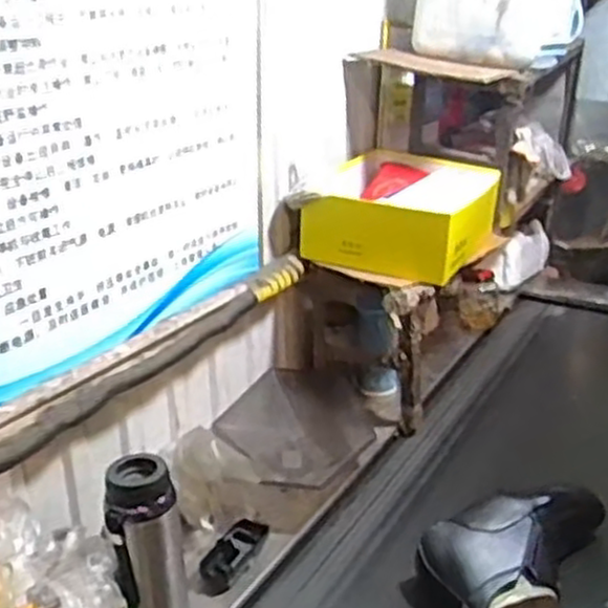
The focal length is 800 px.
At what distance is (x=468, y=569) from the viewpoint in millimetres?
1044

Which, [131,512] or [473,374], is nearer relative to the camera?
[131,512]

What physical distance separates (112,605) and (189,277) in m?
0.482

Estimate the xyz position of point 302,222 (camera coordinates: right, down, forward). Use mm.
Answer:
(-2, -138, 1353)

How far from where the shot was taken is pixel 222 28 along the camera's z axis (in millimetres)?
1117

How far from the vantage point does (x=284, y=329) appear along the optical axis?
147.2 cm

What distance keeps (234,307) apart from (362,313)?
328 mm

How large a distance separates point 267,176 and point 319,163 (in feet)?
0.515

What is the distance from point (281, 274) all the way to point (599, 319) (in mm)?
811

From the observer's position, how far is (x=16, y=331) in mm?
933

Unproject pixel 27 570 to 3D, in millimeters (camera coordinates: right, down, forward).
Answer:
(-294, 284, 877)

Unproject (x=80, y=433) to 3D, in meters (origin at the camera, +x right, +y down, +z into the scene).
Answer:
(-0.296, 0.171, 1.079)

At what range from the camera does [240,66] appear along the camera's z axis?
3.853 ft

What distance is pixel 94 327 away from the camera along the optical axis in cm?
105.1

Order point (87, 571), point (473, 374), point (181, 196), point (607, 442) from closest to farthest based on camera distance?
point (87, 571) → point (181, 196) → point (607, 442) → point (473, 374)

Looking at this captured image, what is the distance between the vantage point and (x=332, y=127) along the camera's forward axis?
146.6cm

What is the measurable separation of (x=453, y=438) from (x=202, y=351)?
465mm

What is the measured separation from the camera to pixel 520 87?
1.409m

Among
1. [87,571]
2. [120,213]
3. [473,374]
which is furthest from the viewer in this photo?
[473,374]

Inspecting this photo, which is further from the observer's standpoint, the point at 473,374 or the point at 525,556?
the point at 473,374

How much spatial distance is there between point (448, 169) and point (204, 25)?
1.937ft

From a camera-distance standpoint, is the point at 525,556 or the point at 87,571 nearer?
the point at 87,571

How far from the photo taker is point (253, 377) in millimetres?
1447
